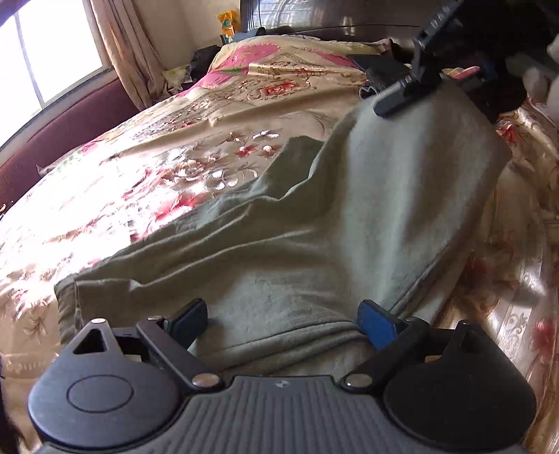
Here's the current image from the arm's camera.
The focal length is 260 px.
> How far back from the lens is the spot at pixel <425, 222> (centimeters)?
about 14.3 centimeters
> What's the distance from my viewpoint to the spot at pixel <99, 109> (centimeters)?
about 145.2 centimeters
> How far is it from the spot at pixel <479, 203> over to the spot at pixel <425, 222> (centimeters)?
about 3.9 centimeters
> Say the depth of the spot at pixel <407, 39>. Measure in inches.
about 24.7 inches
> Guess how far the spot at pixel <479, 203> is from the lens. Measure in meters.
about 0.124 meters
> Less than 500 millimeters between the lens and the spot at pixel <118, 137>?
no
